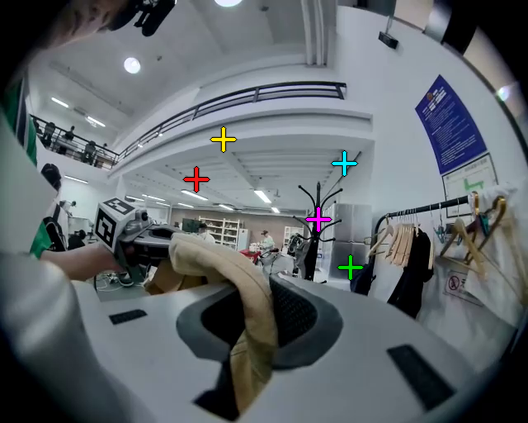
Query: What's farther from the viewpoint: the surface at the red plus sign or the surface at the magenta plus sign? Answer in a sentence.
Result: The more distant is the surface at the red plus sign.
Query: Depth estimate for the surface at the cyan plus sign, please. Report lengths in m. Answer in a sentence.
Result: I'd say 1.62 meters.
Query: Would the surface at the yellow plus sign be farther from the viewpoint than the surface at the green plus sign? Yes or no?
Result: yes
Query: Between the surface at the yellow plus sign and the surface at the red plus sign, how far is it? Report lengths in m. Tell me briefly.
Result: ~2.60 meters
